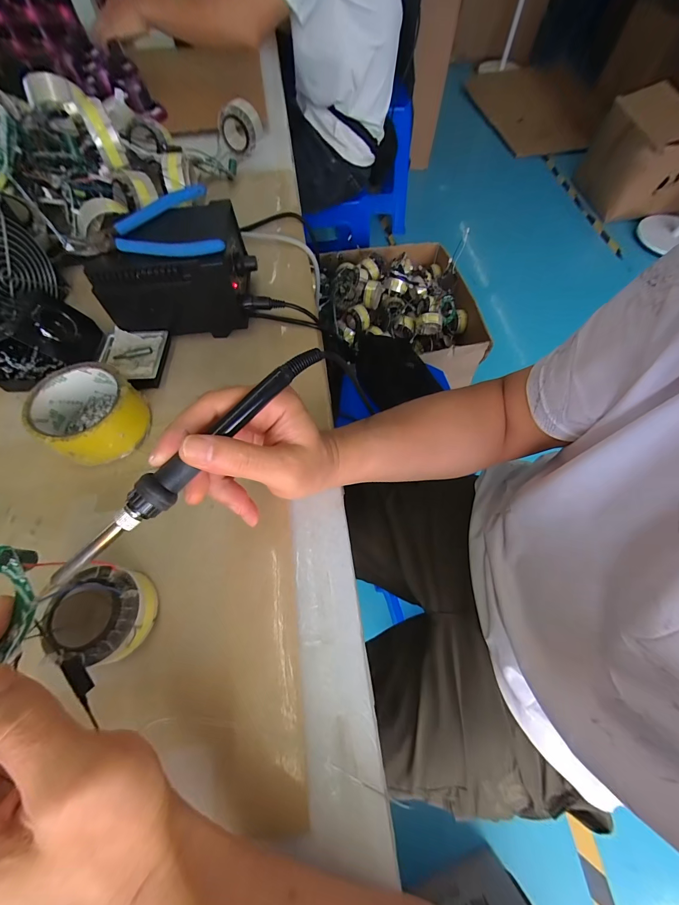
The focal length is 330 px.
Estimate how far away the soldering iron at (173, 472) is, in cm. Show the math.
Edges: (51, 579), (325, 357)
Real span across the view ~ 20.7 cm
Apparent span = sqrt((325 - 51)**2 + (579 - 357)**2) = 353 px
Depth = focal length * real span / apparent span = 330 * 20.7 / 353 = 19.4 cm
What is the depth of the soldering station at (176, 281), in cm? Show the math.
Edges: (83, 269), (257, 269)
Real span across the view ~ 18.9 cm
Apparent span = 257 - 83 = 174 px
Depth = focal length * real span / apparent span = 330 * 18.9 / 174 = 35.8 cm
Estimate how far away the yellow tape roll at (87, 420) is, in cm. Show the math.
Edges: (43, 379), (134, 451)
Real span across the view ~ 10.9 cm
Apparent span = sqrt((134 - 43)**2 + (451 - 379)**2) = 116 px
Depth = focal length * real span / apparent span = 330 * 10.9 / 116 = 31.0 cm
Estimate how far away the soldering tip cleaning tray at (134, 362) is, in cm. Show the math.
Edges: (99, 358), (166, 358)
Real span across the view ~ 7.3 cm
Apparent span = 166 - 99 = 67 px
Depth = focal length * real span / apparent span = 330 * 7.3 / 67 = 36.0 cm
